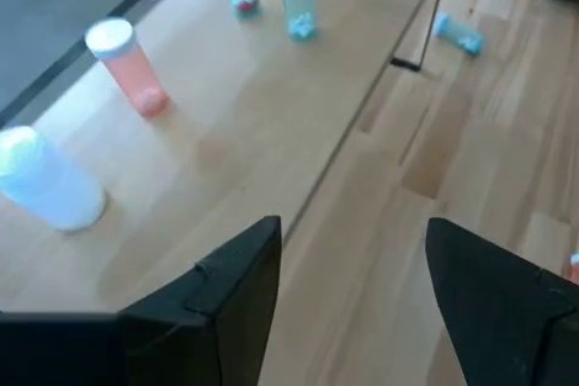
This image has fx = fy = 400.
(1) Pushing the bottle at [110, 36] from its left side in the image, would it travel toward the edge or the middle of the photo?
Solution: The middle
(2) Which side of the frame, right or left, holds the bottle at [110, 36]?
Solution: Left
